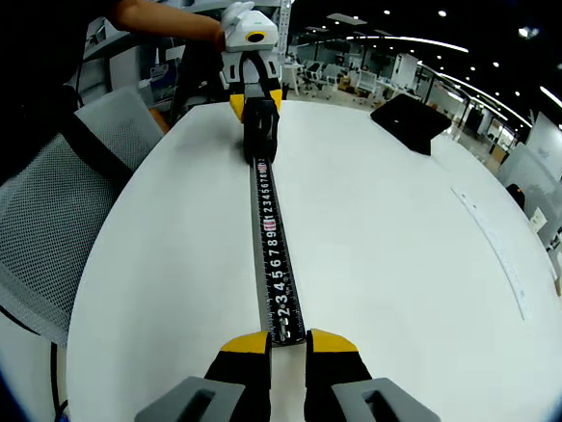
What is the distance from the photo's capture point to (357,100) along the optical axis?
3707 millimetres

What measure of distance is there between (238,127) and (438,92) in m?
5.694

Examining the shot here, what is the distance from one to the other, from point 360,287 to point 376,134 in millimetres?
411

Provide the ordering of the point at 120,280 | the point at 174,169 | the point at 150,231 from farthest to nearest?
the point at 174,169 > the point at 150,231 > the point at 120,280

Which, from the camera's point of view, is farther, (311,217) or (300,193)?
(300,193)

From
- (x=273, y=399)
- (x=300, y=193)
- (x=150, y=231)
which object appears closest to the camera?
(x=273, y=399)

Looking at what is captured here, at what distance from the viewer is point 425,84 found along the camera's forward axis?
136.89 inches

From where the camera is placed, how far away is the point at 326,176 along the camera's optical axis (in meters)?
0.273

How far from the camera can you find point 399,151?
1.247 ft

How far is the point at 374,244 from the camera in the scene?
0.641 ft

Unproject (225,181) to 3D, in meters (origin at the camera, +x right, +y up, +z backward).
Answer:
(-0.071, 0.038, -0.251)

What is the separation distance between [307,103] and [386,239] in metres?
0.527

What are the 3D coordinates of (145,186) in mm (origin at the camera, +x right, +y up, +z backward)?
(-192, 39, -242)

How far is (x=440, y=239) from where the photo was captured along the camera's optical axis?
208mm

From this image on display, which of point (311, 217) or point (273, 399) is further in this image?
point (311, 217)

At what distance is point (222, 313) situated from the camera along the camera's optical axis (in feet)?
0.450

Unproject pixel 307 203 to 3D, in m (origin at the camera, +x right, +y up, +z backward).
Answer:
(0.029, 0.008, -0.230)

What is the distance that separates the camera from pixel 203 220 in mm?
203

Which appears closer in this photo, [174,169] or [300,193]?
[300,193]

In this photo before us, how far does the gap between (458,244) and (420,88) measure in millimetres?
5799

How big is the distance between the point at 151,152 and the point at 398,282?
42.2 cm

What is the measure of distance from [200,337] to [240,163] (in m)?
0.229

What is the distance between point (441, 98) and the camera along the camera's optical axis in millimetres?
3321
